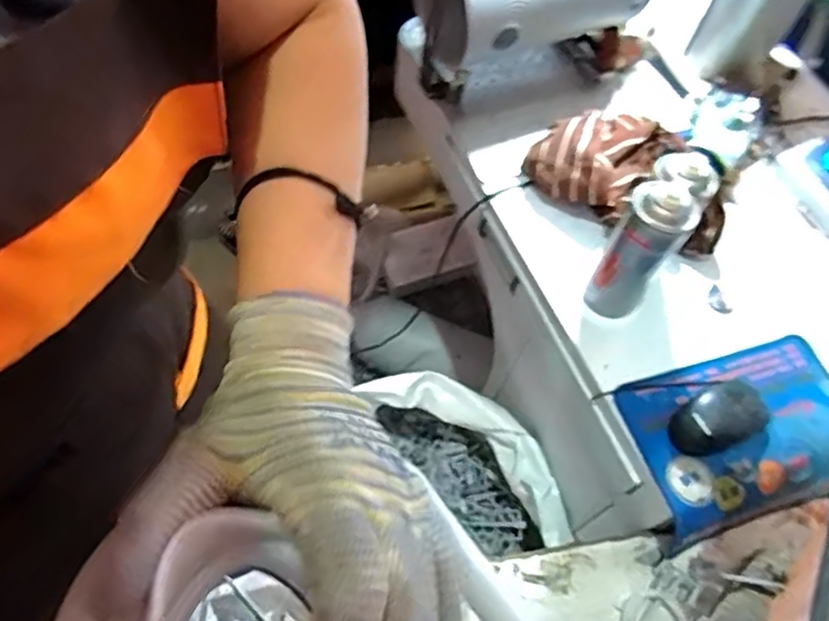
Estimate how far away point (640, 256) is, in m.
0.731
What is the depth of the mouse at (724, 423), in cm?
74.3
